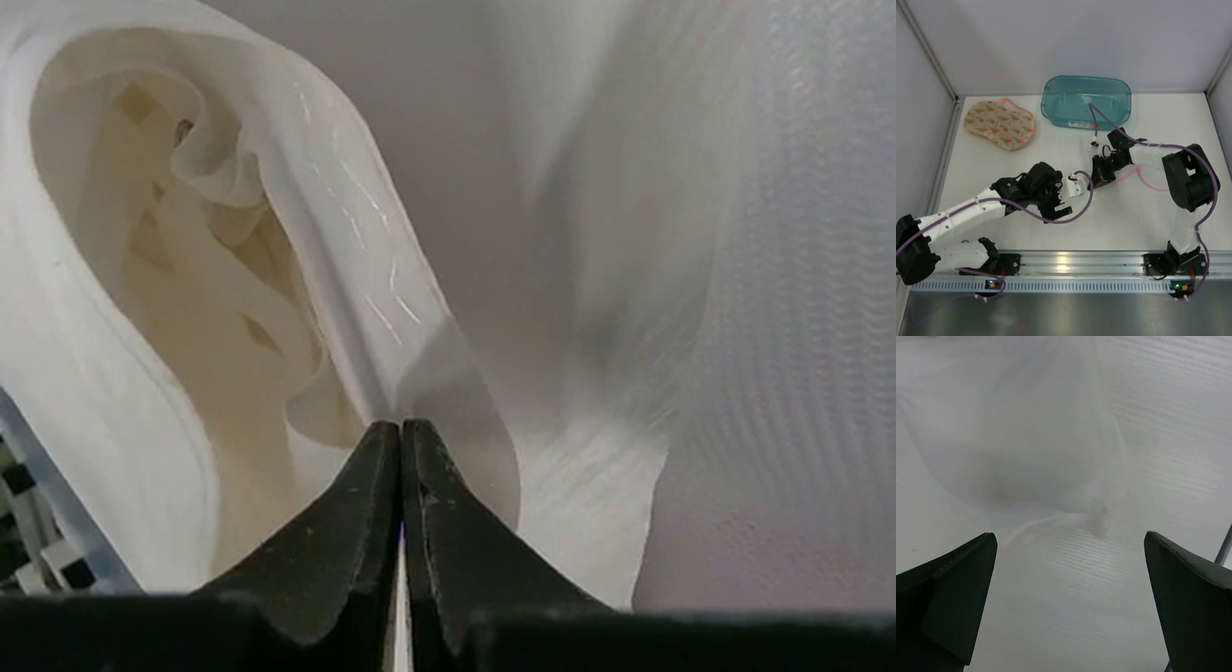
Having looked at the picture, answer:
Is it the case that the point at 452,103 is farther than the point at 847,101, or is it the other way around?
the point at 452,103

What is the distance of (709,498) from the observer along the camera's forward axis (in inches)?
5.58

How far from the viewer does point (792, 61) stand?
0.321ft

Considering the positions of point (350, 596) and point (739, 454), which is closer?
point (350, 596)

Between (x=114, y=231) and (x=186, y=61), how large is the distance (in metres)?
0.039

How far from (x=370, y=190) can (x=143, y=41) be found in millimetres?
48

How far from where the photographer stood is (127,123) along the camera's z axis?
160 millimetres

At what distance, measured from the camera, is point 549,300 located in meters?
0.149

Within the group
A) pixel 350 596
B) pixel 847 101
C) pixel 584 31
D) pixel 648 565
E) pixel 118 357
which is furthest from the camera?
pixel 648 565

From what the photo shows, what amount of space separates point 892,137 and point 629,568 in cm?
10.1

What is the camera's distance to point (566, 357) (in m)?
0.152

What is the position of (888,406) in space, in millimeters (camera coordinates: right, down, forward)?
(57, 9, 109)

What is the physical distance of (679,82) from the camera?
11.0 cm

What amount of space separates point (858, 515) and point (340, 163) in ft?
0.313

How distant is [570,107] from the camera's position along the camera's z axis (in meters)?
0.126

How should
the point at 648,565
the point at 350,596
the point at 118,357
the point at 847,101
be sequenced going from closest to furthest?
the point at 350,596, the point at 847,101, the point at 118,357, the point at 648,565

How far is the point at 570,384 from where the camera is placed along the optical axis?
155 millimetres

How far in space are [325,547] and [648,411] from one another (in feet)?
0.238

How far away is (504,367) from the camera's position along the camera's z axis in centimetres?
16.8

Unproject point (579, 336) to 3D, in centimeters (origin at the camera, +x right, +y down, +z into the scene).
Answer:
(2.3, 0.0, 14.7)

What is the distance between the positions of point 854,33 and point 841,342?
39mm

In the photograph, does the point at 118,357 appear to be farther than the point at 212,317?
No

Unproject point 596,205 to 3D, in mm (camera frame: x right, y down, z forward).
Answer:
(23, -20, 131)
